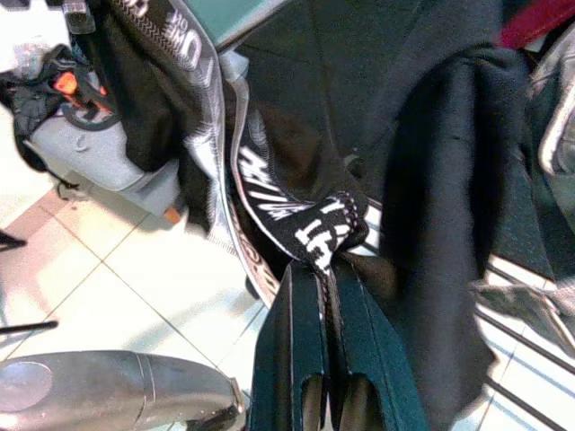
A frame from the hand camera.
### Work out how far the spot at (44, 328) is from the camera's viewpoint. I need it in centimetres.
96.2

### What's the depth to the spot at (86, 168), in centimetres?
80.8

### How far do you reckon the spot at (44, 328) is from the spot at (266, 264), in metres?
1.106

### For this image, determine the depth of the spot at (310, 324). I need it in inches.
2.9

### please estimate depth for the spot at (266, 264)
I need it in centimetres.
11.3

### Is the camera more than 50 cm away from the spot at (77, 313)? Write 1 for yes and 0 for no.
1

